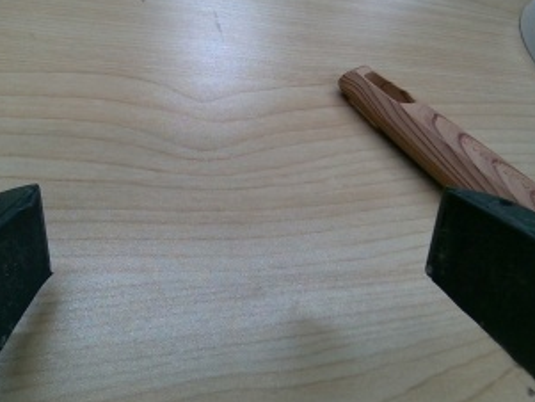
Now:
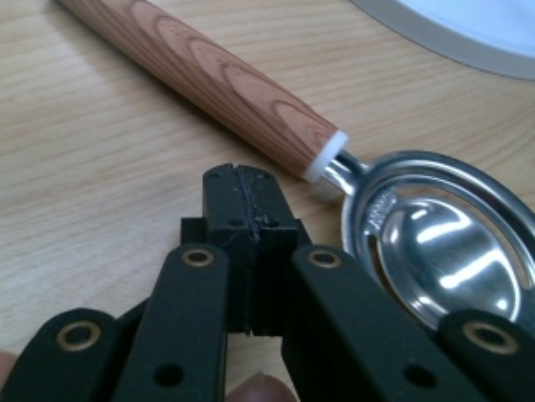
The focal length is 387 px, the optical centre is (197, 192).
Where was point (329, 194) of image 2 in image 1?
out of view
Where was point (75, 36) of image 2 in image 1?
[363, 132]
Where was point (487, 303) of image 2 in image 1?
out of view
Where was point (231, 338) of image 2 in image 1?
out of view
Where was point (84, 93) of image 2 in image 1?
[378, 187]
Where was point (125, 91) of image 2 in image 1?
[412, 191]
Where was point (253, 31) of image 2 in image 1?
[513, 151]
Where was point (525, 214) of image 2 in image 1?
out of view
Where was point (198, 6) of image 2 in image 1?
[460, 119]
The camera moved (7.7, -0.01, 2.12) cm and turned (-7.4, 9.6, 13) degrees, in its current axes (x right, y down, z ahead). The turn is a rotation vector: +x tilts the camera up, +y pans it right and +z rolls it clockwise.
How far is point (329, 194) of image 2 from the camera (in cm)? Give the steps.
Same point in image 1: out of view, so can't triangulate
Depth ≈ 12.9 cm
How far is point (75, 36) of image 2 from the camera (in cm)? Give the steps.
Same point in image 1: (363, 132)
Lens distortion: small
With the camera's turn undone = (363, 132) rotated by (7.4, -9.6, -13) degrees = (273, 56)
Shift in x = 273 - 75 = 198 px
Pixels from centre = 273 - 197 = 76 px
Depth = (focal length × move right - pixels from centre × move ahead) / shift = (387 × 7.7 - 76 × 2.12) / 198 = (2979.9 - 161.12) / 198 = 2818.78 / 198 = 14.2 cm
